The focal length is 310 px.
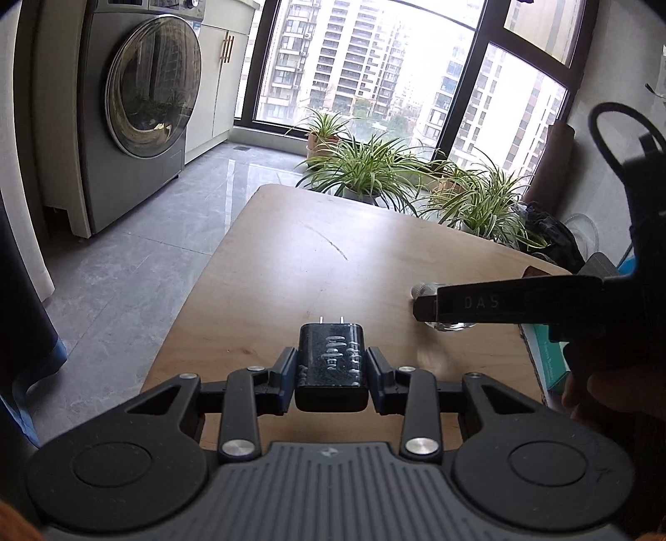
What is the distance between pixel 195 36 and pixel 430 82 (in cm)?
128.3

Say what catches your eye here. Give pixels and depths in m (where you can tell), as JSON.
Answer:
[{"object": "black plug-in charger", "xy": [332, 375], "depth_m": 0.131}, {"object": "bottle", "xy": [452, 327]}, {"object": "wooden table", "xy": [316, 258], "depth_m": 0.309}]

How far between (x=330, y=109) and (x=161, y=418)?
1861 mm

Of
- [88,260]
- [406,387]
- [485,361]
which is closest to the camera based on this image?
[406,387]

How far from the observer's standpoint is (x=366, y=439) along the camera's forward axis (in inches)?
6.85

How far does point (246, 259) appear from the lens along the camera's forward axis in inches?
11.09

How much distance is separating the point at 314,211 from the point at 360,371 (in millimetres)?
285

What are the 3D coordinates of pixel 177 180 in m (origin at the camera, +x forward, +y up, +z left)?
(1.143, 0.437, 0.647)

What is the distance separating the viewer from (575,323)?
4.58 inches

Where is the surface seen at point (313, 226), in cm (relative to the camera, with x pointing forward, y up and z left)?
(35.6, 6.7, 2.1)

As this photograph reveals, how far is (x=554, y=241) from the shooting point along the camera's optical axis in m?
1.111

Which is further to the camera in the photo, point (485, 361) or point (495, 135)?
point (495, 135)

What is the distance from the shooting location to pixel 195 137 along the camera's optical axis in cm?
121.5

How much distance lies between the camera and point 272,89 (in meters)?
1.557

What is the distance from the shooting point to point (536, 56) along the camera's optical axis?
114.8 cm

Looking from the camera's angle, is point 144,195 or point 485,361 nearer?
point 485,361

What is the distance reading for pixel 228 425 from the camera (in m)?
0.069

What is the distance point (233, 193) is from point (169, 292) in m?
0.599
